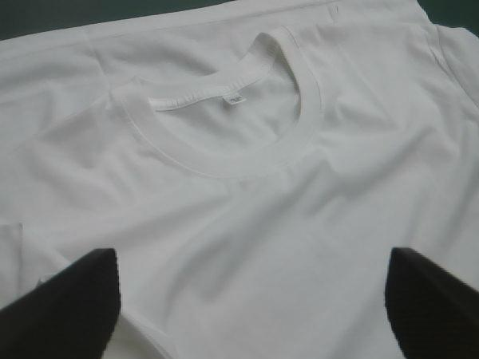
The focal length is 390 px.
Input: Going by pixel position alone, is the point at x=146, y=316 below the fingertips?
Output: Yes.
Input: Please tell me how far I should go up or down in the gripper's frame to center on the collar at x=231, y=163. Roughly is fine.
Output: Down by 0.04 m.
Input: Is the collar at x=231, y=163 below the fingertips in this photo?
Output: No.
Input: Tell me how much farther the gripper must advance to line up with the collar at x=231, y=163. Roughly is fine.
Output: 0.21 m.
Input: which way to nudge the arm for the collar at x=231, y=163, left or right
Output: Left.
